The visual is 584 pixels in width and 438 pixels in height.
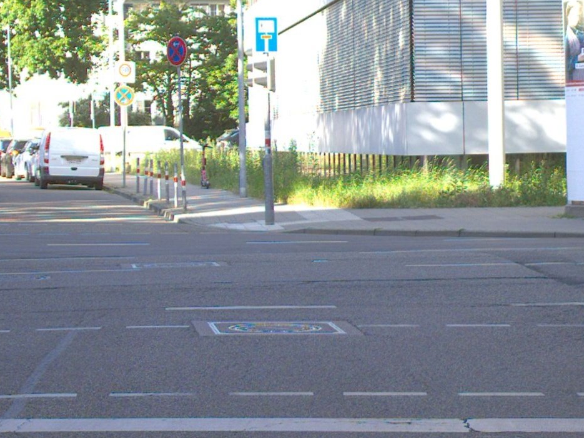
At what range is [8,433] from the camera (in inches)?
445

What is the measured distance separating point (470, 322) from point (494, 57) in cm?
3019

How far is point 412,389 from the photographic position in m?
13.2

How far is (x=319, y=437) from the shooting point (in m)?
11.1

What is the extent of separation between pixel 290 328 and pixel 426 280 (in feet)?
17.7

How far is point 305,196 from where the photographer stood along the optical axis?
147ft

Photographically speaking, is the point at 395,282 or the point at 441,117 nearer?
the point at 395,282

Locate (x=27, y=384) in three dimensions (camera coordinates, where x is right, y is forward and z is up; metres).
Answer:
(-1.67, 13.58, -1.04)

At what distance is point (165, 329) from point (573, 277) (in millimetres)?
6815

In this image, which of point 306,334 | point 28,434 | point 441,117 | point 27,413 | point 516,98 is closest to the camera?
point 28,434

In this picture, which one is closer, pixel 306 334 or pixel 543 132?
pixel 306 334

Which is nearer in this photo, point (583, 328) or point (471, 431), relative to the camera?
point (471, 431)

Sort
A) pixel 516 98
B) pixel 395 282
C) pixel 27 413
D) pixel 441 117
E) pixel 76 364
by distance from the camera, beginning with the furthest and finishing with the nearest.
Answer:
1. pixel 441 117
2. pixel 516 98
3. pixel 395 282
4. pixel 76 364
5. pixel 27 413

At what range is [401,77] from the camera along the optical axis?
51.6m

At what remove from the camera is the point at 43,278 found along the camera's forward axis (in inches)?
920

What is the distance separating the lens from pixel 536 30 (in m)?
47.1

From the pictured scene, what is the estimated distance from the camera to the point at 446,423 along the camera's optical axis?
11645 mm

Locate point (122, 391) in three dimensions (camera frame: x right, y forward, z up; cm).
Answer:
(-102, 1291, -103)

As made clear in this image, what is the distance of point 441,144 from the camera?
4687cm

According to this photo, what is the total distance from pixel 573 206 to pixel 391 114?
46.6 ft

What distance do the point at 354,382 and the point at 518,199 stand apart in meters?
26.8

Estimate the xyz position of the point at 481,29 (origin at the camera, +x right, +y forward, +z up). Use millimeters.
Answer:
(4184, 46963, 4134)

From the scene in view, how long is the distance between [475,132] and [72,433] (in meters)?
36.2
